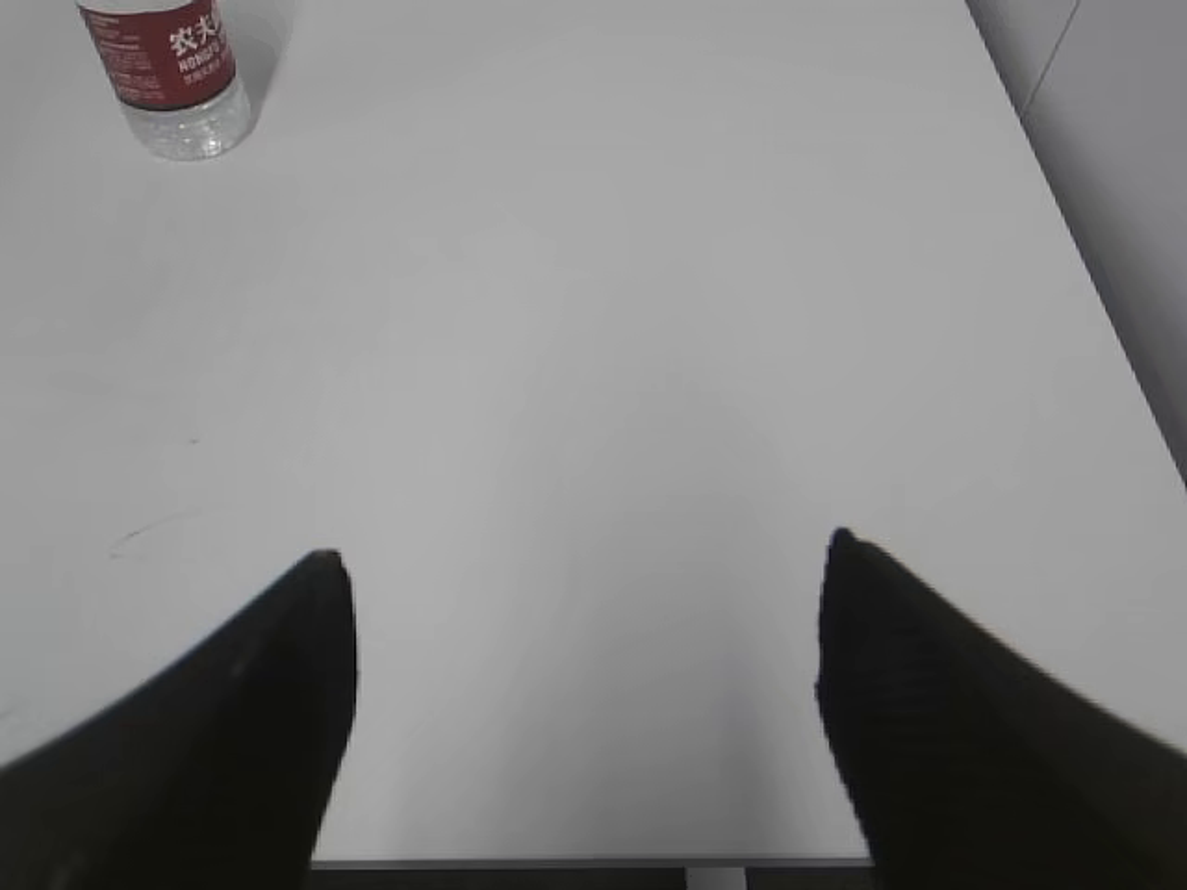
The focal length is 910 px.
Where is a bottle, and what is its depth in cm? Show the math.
Location: (167, 56)
Opposite edges: (116, 90), (229, 46)
Size in the image = sqrt((229 - 116)^2 + (90 - 46)^2) = 121 px
True size: about 6.0 cm
Distance = focal length * true size / size in the image = 910 * 6.0 / 121 = 45.1 cm
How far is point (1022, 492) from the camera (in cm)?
39.9
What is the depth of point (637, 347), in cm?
44.0
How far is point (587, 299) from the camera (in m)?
0.458
